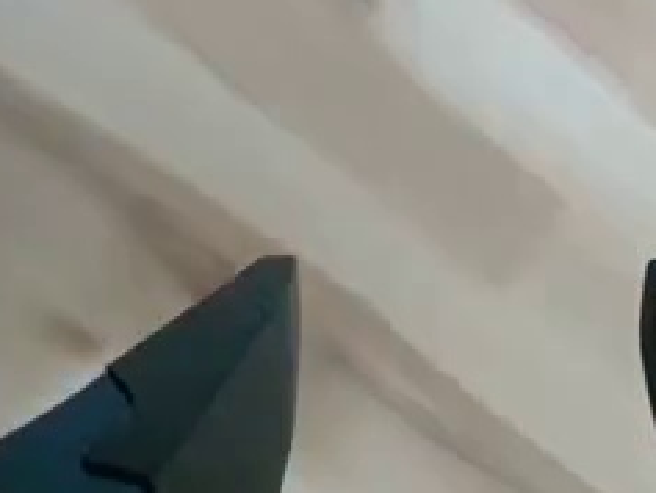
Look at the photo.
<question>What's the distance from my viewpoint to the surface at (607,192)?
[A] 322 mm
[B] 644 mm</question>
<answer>A</answer>
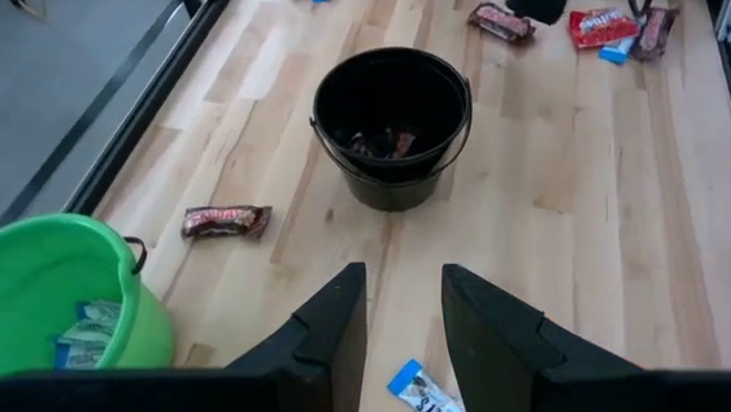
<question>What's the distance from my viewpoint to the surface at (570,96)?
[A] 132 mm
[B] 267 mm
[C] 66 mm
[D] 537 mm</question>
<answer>D</answer>
